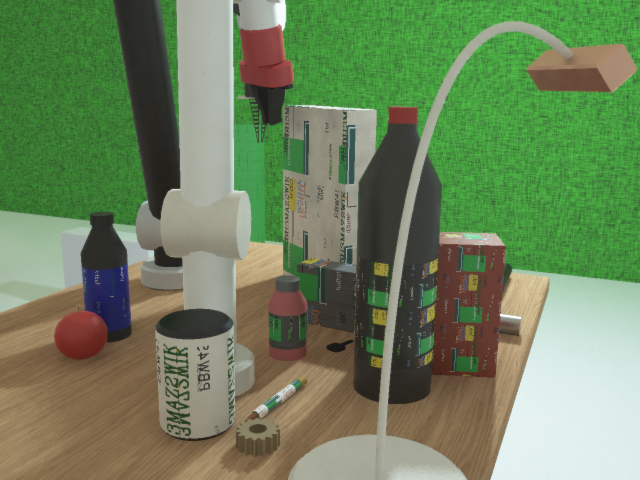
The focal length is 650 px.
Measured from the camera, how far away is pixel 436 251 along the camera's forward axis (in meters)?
0.685

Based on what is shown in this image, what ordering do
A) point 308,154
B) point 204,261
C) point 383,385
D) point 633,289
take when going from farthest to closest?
point 633,289, point 308,154, point 204,261, point 383,385

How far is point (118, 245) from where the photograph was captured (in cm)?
84.6

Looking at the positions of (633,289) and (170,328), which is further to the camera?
(633,289)

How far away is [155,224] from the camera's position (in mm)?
1061

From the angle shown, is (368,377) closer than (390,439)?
No

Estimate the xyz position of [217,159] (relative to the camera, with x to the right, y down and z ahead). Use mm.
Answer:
(-104, -82, 662)

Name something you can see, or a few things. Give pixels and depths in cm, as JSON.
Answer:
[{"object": "bottle", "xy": [106, 276], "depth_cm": 83.6}, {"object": "gear", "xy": [257, 437], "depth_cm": 59.8}]

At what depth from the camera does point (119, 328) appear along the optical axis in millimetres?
859

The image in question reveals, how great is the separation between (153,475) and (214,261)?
217mm

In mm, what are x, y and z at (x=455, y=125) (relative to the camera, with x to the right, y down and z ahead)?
(769, -649, 3703)

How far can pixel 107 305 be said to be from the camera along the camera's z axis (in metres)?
0.845

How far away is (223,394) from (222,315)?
0.076 meters

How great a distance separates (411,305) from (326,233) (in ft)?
1.206

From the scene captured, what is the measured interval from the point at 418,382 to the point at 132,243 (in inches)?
86.98

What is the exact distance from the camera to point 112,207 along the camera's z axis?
4786 mm

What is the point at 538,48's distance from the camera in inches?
135.92

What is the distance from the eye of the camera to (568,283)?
3479 mm
